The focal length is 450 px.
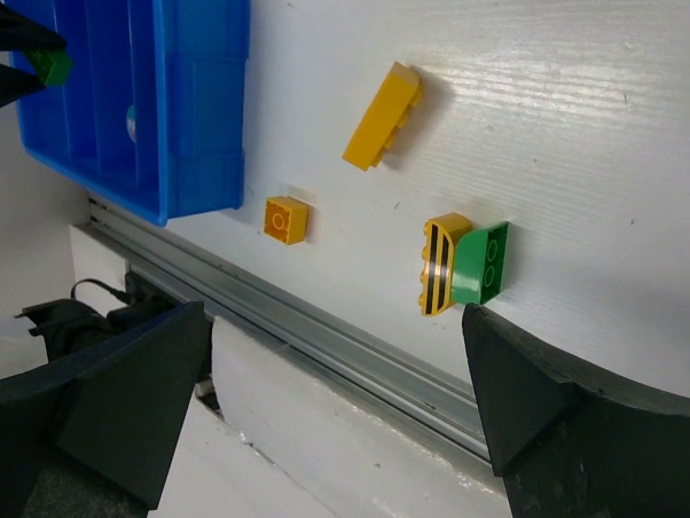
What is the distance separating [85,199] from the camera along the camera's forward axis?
2.414 feet

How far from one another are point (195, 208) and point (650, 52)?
1.102ft

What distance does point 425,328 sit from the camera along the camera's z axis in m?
0.33

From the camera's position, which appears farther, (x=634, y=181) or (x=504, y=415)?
(x=634, y=181)

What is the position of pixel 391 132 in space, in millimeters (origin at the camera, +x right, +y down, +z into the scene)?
(29, -80, 284)

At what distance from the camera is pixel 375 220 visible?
335mm

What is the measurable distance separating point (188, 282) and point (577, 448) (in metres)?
0.53

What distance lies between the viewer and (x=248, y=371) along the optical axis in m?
0.48

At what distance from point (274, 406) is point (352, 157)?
0.940 ft

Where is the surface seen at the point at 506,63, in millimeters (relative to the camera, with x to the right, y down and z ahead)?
(91, -110, 250)

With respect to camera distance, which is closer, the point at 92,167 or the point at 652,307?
the point at 652,307

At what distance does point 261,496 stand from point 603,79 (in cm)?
54.1

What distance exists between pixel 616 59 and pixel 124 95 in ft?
1.50

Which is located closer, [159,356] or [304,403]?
[159,356]

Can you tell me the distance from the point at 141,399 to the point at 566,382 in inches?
3.62

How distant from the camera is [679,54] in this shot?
0.659 ft

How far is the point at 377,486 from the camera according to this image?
0.39 metres

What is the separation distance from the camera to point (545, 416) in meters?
0.09

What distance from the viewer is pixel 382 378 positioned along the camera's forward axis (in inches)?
14.93

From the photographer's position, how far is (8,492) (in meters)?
0.07

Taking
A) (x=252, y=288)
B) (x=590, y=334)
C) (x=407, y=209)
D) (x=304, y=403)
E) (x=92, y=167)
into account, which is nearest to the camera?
(x=590, y=334)

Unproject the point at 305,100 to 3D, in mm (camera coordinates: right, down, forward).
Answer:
(-31, -125, 354)

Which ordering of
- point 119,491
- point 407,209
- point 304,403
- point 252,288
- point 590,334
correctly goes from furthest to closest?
point 252,288
point 304,403
point 407,209
point 590,334
point 119,491
